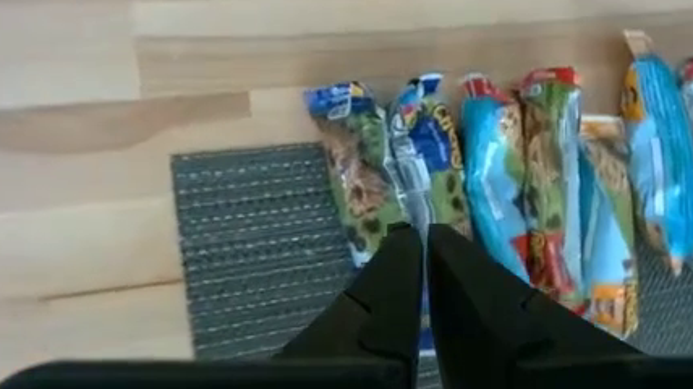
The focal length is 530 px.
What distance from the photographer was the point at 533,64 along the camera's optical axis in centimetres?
28.1

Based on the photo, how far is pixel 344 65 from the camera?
0.259m

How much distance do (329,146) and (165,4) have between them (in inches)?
3.88

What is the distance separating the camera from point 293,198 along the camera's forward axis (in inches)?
10.08

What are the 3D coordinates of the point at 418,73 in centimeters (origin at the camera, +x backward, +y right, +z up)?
(-26.7, 3.7, 6.2)

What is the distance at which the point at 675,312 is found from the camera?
30.7 centimetres

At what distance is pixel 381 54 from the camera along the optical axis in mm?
263

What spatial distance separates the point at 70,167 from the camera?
23.5 cm

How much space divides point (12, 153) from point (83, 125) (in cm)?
3.0

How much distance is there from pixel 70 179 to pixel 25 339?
0.228ft

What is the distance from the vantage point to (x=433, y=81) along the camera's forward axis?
0.835 feet

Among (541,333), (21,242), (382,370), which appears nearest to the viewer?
(382,370)

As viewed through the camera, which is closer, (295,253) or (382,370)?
(382,370)

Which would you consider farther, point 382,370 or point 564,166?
point 564,166

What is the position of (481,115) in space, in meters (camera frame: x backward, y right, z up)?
(-0.252, 0.066, 0.038)

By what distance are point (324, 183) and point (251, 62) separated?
67 mm

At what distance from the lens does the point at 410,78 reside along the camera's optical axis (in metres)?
0.266

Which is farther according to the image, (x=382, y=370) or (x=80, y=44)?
(x=80, y=44)

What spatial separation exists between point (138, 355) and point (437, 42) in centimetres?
20.7

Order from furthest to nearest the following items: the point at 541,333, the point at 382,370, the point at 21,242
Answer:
1. the point at 21,242
2. the point at 541,333
3. the point at 382,370

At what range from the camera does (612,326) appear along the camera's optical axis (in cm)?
27.9

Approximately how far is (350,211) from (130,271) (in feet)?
0.331

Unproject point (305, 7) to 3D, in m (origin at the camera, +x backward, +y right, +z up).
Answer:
(-0.254, -0.020, 0.091)
